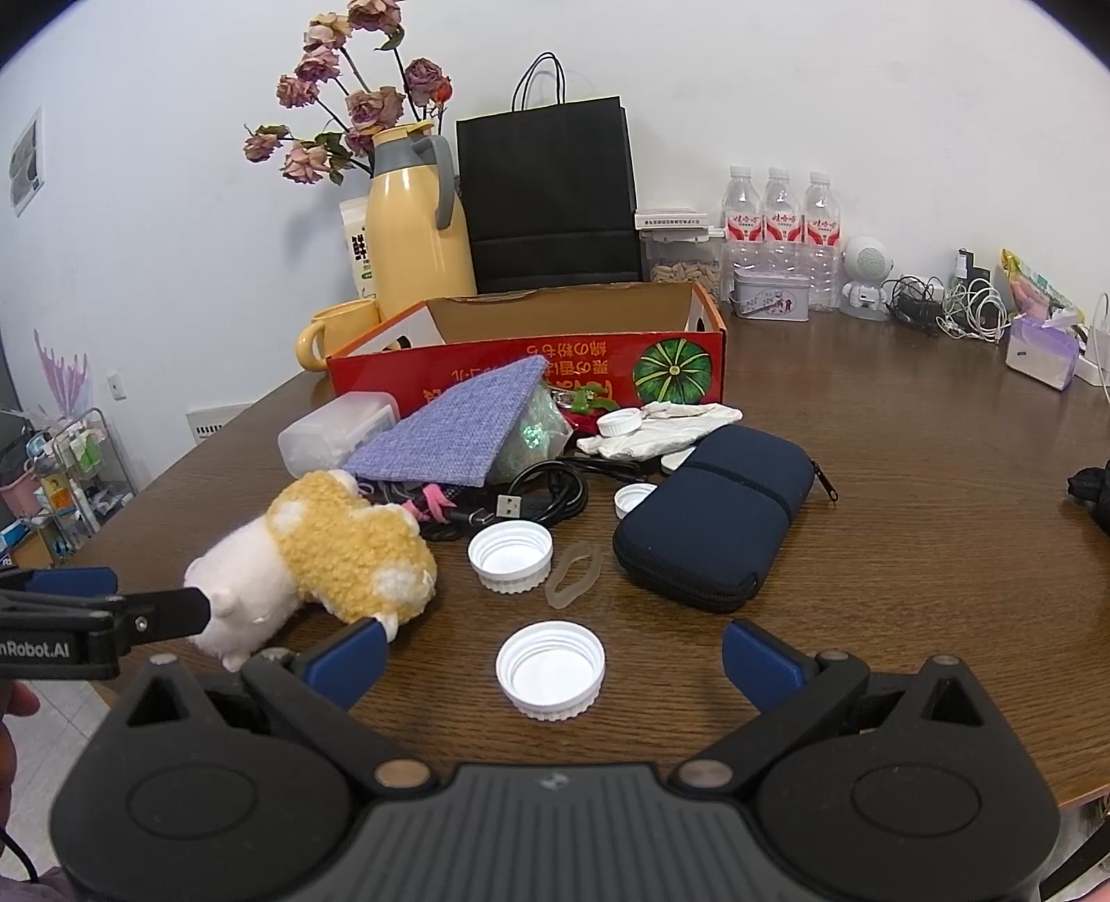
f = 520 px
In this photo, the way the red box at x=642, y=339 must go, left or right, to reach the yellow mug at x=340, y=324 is left.
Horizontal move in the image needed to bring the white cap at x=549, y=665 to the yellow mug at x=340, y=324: left.
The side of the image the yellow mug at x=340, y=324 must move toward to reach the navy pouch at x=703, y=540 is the right.
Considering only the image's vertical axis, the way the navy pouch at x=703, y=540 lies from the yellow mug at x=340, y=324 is down.
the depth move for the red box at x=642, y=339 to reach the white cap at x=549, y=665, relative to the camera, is closer
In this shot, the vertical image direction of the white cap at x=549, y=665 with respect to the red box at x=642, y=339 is down.
